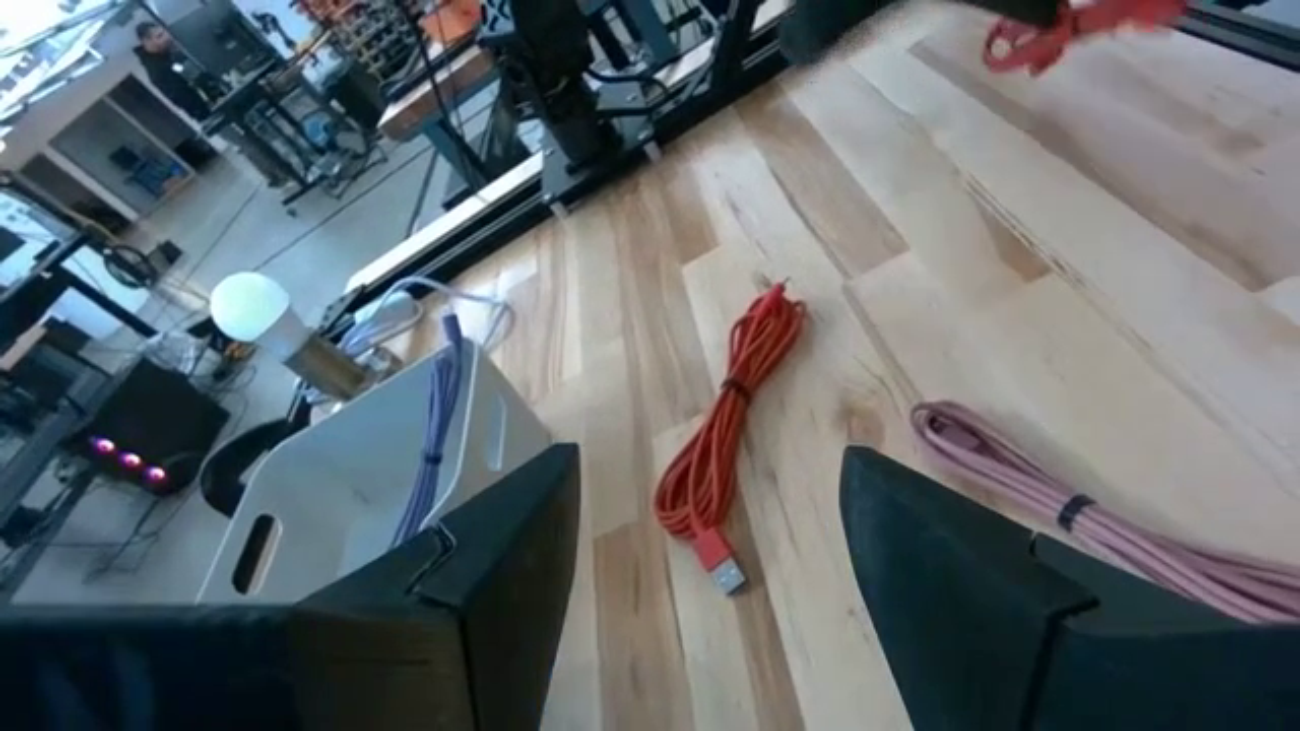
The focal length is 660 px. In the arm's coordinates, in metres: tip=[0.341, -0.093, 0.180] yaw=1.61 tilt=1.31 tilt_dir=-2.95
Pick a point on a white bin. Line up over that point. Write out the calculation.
White bin: at (332, 484)
Spot straight below the gripper: below the picture
Offset right in the picture ≈ -0.337 m
Offset up in the picture ≈ 0.243 m
Picture right, in the arm's axes = (cos(yaw), sin(yaw)) = (cos(1.61), sin(1.61)) = (-0.039, 0.999)
Picture up, in the arm's axes = (-sin(yaw), cos(yaw)) = (-0.999, -0.039)
Move = offset right × picture right + offset up × picture up = -0.337 × (-0.039, 0.999) + 0.243 × (-0.999, -0.039) = (-0.230, -0.346) m
Goal = tip + move = (0.341, -0.093) + (-0.230, -0.346) = (0.111, -0.439) m
Distance to move = √((-0.230)² + (-0.346)²) = 0.415 m
Lined up already (within 0.02 m)? 0.415 ≥ 0.02, so no
